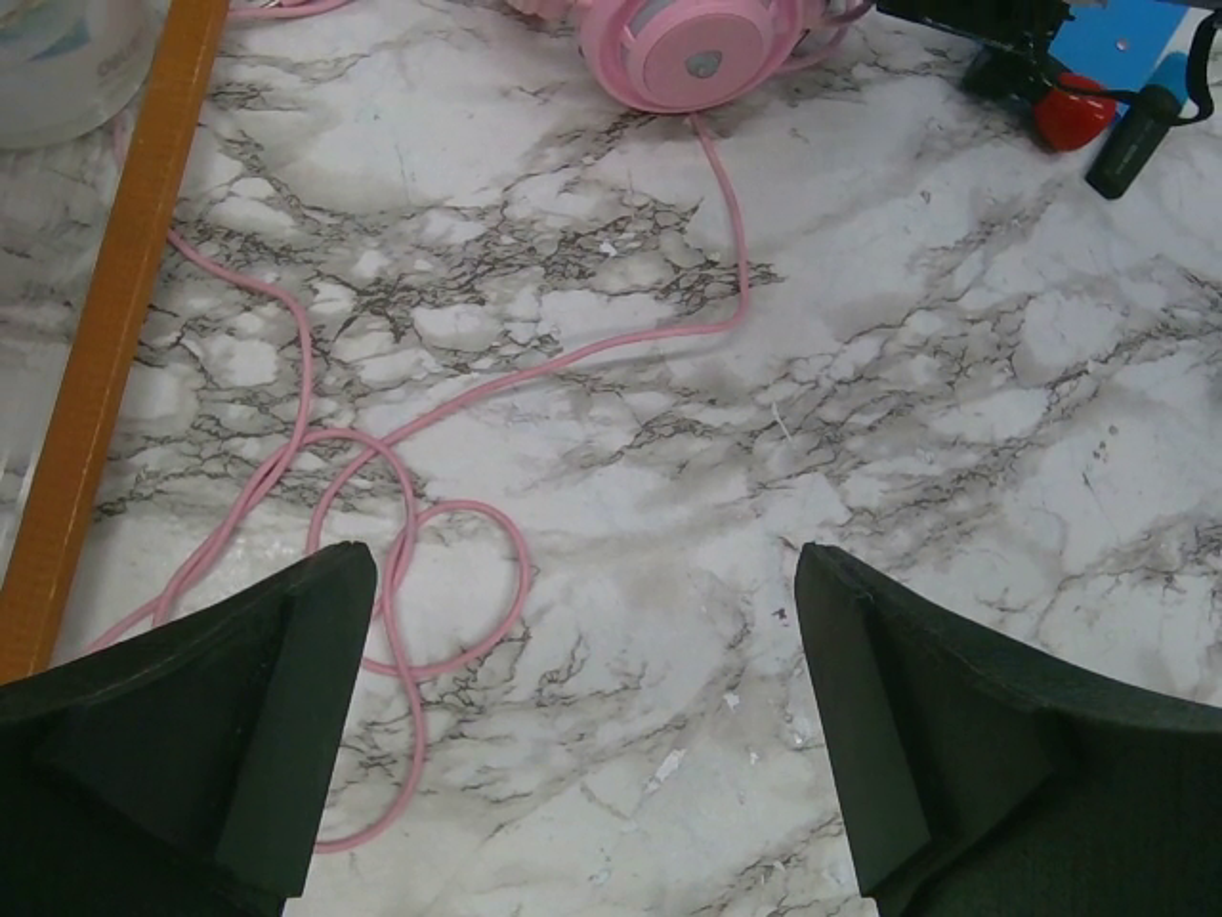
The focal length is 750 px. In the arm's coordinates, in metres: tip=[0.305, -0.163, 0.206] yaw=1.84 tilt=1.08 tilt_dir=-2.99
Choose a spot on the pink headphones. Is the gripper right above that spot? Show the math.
Pink headphones: pixel (663, 56)
Going straight down, the gripper lands at: (511, 592)
Offset right in the image ~ 0.055 m
Offset up in the image ~ 0.226 m
Image right, in the arm's axes = (cos(yaw), sin(yaw)) = (cos(1.84), sin(1.84)) = (-0.266, 0.964)
Image up, in the arm's axes = (-sin(yaw), cos(yaw)) = (-0.964, -0.266)
Move = offset right * image right + offset up * image up = 0.055 * (-0.266, 0.964) + 0.226 * (-0.964, -0.266) = (-0.232, -0.007) m
Target = tip + move = (0.305, -0.163) + (-0.232, -0.007) = (0.073, -0.170) m
Distance to move = sqrt((-0.232)**2 + (-0.007)**2) = 0.232 m
Lined up (within 0.02 m)? 0.232 >= 0.02, so no
